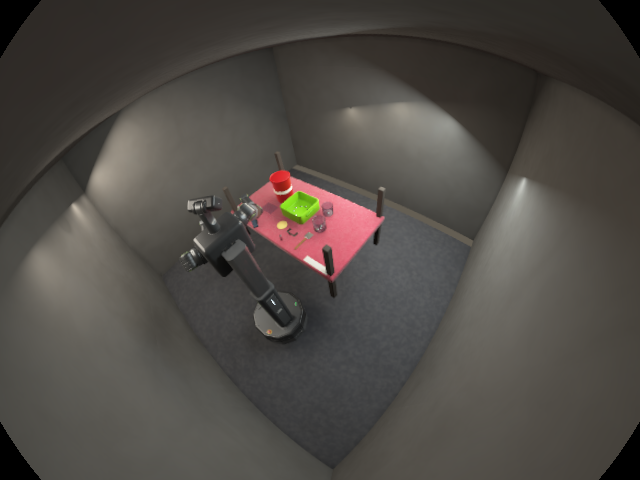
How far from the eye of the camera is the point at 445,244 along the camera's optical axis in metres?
2.591

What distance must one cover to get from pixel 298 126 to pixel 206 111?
156.8 centimetres

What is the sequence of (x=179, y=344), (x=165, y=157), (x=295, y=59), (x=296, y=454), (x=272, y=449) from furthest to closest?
(x=295, y=59) > (x=165, y=157) > (x=179, y=344) > (x=296, y=454) > (x=272, y=449)

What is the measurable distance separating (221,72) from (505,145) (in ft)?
11.250

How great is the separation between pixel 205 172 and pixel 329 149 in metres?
1.914

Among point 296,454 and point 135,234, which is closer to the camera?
point 296,454

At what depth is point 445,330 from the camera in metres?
1.573

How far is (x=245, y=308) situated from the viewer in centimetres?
237.6

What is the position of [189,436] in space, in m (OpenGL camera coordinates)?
(-0.620, -0.933, -0.622)

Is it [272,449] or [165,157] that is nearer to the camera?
[272,449]

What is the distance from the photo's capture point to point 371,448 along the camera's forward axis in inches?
39.31

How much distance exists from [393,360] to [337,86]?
3219 mm

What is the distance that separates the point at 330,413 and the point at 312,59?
4022 mm

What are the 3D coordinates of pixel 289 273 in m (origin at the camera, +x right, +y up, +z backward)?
(-0.365, -0.401, -2.617)

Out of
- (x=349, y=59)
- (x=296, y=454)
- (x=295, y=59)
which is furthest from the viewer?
(x=295, y=59)

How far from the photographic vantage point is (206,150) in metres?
2.588

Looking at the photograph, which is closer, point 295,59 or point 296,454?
point 296,454

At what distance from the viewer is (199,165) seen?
2.614 meters

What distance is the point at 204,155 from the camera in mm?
2602

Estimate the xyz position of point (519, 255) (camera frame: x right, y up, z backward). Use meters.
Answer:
(0.978, -0.076, -0.774)

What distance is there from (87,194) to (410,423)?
139.18 inches

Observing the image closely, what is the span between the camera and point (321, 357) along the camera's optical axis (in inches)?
76.99

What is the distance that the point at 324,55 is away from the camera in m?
2.110
